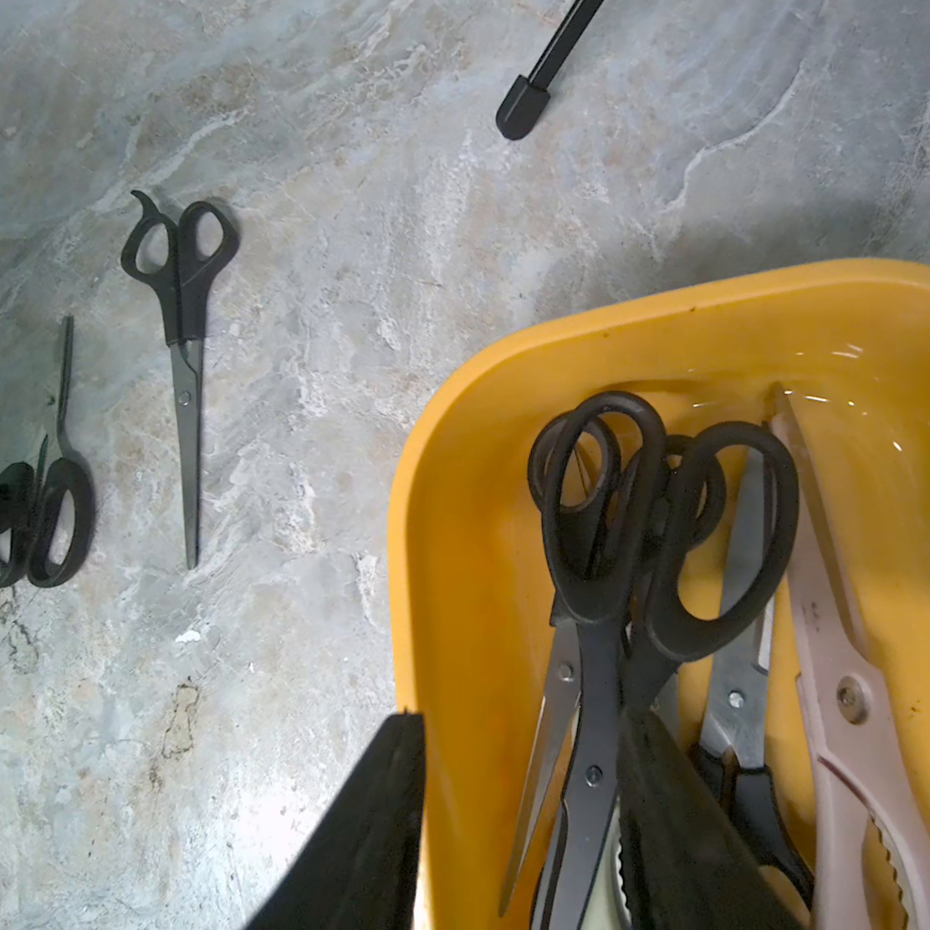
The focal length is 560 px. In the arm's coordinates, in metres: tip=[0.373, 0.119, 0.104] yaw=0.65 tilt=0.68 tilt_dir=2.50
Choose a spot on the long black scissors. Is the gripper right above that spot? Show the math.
Long black scissors: pixel (621, 673)
Spot straight below the gripper: (566, 653)
Offset right in the image ≈ 0.016 m
Offset up in the image ≈ -0.002 m
Image right, in the arm's axes = (cos(yaw), sin(yaw)) = (cos(0.65), sin(0.65)) = (0.796, 0.605)
Image up, in the arm's axes = (-sin(yaw), cos(yaw)) = (-0.605, 0.796)
Move = offset right · image right + offset up · image up = 0.016 · (0.796, 0.605) + (-0.002) · (-0.605, 0.796) = (0.014, 0.008) m
Target = tip + move = (0.373, 0.119) + (0.014, 0.008) = (0.387, 0.127) m
Distance to move = √(0.014² + 0.008²) = 0.016 m
Lined up (within 0.02 m)? 0.016 < 0.02, so yes
